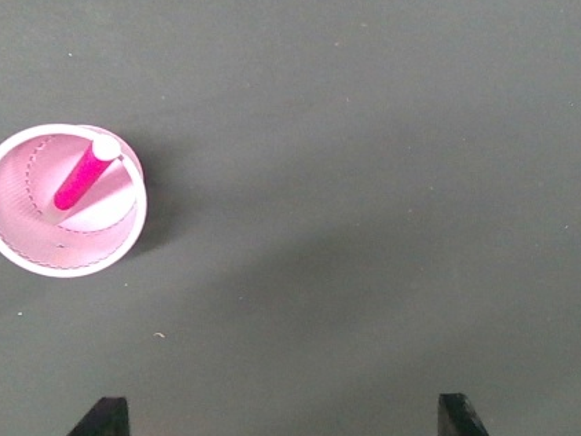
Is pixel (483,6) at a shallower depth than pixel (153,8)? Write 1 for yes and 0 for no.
0
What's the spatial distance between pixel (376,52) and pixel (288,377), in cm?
28.9 cm
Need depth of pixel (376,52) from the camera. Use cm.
46.1 cm
